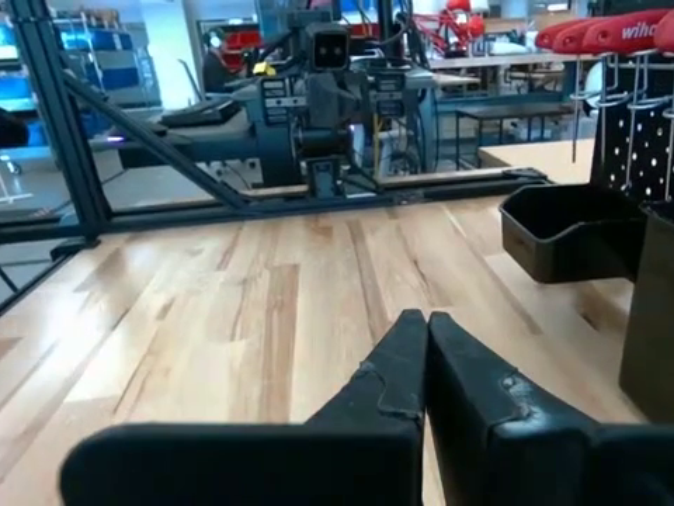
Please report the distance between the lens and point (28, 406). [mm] It's about 376 millimeters away.
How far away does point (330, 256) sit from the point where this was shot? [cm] 58.4 centimeters, roughly.
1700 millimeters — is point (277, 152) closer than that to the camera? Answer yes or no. Yes.
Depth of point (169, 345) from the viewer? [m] That's 0.437 meters.
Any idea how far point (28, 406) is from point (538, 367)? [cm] Around 40.0 centimeters.
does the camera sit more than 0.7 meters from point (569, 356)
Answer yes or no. No.
